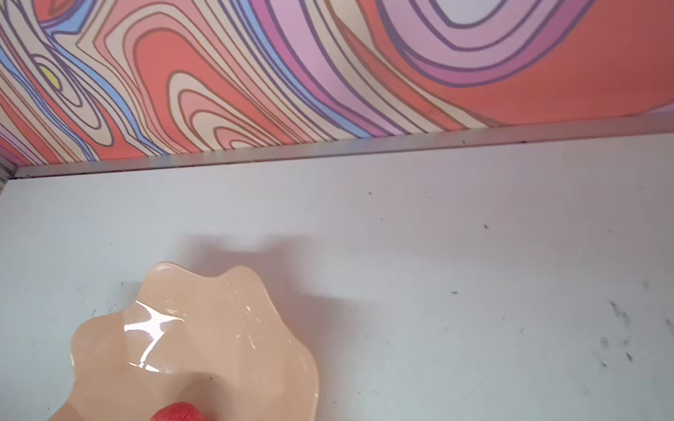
How far is point <450, 311> from where the picture was taken (m)? A rough figure will do.
0.33
Range to point <467, 21> (m)? A rough figure will do.
0.36
Is point <233, 151> less than 0.7 m out from the lens? Yes or no?
Yes
Estimate, in the real 3D scene, the distance from point <573, 63> to point <408, 211>. (in m) A rough figure will do.
0.18
